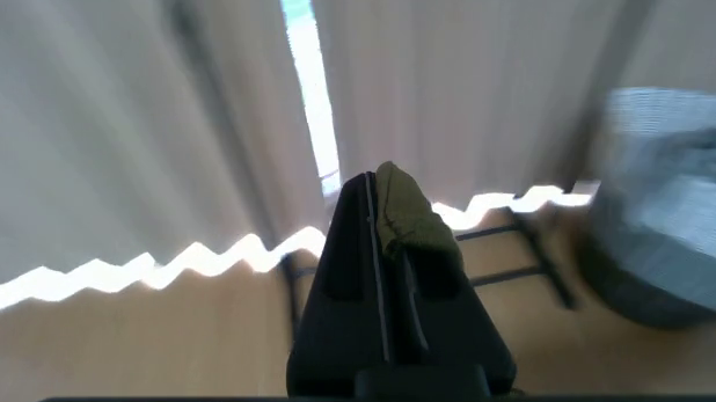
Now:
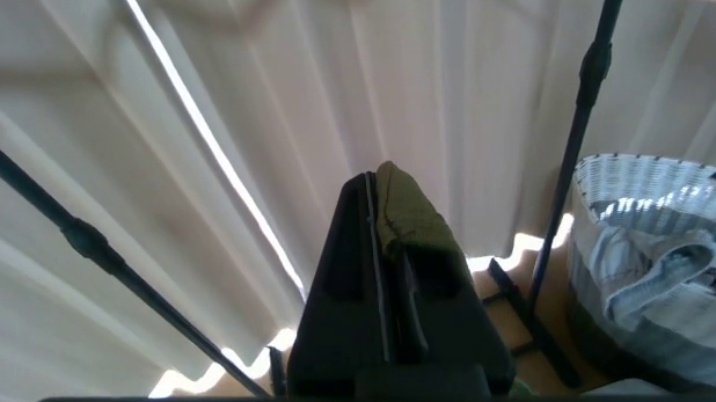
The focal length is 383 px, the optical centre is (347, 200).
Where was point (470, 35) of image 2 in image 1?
out of view
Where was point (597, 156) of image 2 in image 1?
[640, 87]
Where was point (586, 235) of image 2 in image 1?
[618, 147]
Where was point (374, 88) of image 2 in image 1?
out of view
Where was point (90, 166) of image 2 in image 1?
out of view
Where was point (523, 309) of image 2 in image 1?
[534, 239]
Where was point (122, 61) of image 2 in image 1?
out of view
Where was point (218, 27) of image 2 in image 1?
out of view
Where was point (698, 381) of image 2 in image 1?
[693, 302]
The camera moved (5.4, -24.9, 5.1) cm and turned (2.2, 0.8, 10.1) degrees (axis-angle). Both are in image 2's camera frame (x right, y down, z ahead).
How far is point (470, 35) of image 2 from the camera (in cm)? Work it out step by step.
Same point in image 1: out of view, so can't triangulate
Depth ≈ 65.4 cm
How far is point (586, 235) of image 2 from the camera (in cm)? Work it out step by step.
Same point in image 1: (618, 147)
Lens distortion: small
With the camera's turn undone = (618, 147) rotated by (-2.2, -0.8, -10.1) degrees = (596, 117)
Parallax in y = 117 − 235 = -118 px
Pixels from centre = 117 − 200 = -83 px
Depth = (focal length × move down − pixels from centre × move ahead) ÷ parallax = (383 × (-24.9) − (-83) × 5.1) ÷ (-118) = (-9536.7 − (-423.3)) ÷ (-118) = -9113.4 ÷ (-118) = 77.2 cm
